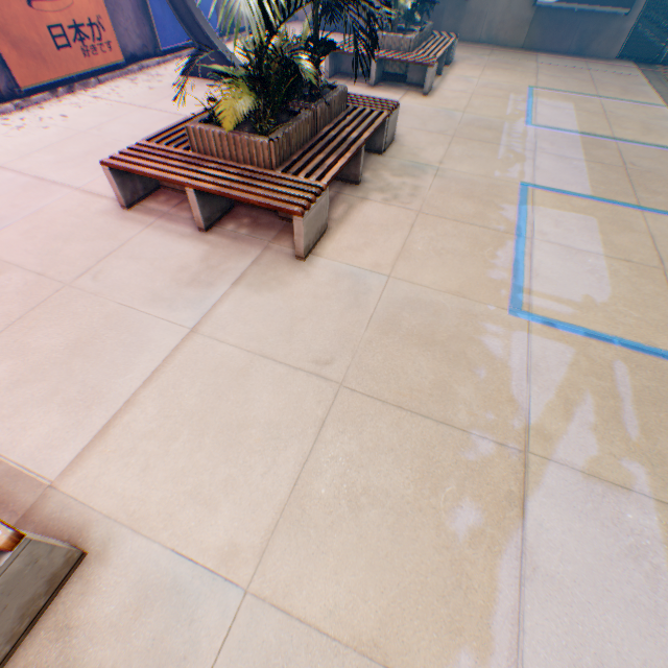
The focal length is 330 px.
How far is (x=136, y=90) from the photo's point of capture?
748 cm

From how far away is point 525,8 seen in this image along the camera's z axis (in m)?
11.2

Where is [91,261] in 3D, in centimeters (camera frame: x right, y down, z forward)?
(-269, -80, 371)

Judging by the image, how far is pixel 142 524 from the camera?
2.11 m

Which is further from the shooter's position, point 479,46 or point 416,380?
point 479,46

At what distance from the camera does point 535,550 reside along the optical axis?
2.10 metres

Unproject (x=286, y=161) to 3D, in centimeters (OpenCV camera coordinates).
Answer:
(-59, -214, 414)

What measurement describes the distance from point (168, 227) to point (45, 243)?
1.34 m

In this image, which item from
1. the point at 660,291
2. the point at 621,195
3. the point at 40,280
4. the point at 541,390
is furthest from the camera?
the point at 621,195

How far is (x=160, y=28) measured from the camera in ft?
27.9

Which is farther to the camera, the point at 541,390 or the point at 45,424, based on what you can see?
the point at 541,390

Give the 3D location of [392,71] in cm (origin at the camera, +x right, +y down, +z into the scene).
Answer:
(149, -665, 846)

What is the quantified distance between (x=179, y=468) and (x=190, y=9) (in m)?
9.44

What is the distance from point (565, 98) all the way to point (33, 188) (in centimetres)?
1128

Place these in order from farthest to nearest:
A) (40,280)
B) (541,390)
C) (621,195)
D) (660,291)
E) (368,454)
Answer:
(621,195)
(660,291)
(40,280)
(541,390)
(368,454)

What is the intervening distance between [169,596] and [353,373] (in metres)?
1.88

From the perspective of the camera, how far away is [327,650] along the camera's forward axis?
1773 millimetres

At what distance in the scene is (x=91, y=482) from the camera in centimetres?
226

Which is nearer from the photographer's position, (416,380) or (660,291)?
(416,380)

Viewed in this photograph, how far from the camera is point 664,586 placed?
2.01 m

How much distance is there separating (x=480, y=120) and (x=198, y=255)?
6741 millimetres

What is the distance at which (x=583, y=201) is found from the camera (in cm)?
500

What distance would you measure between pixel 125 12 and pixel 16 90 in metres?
3.41
